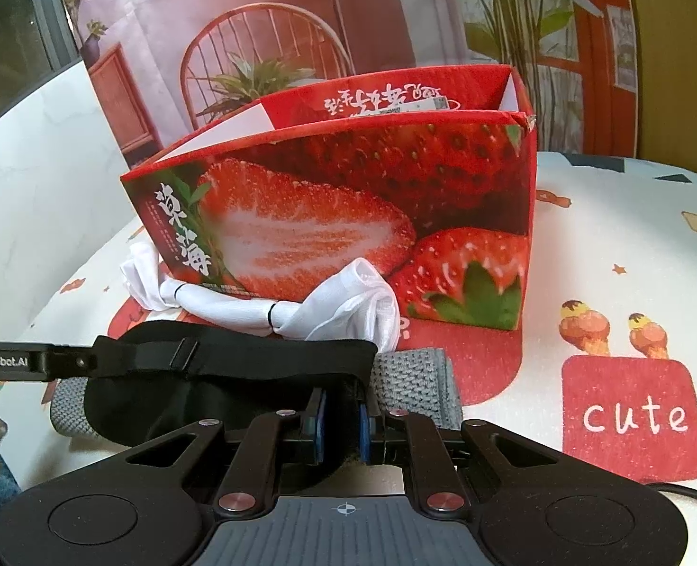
**From the camera's point of view, which is nearer: pixel (x=469, y=40) or pixel (x=118, y=229)?**
Pixel (x=469, y=40).

**camera to pixel (x=267, y=435) distance pls**
7.8 centimetres.

**Distance between pixel (x=158, y=247) and pixel (x=144, y=212) please**
4.0 centimetres.

**Which one's further back, pixel (x=287, y=144) or pixel (x=144, y=212)?**
Pixel (x=144, y=212).

**Measure how far pixel (x=118, y=229) and pixel (x=318, y=301) are from each other.**
119.9 centimetres.

**So how much further back is pixel (x=158, y=247) than pixel (x=318, y=301), then?**
9.4 centimetres.

**Please give distance of pixel (x=287, y=144) from pixel (x=469, y=40).**
49.3 centimetres.

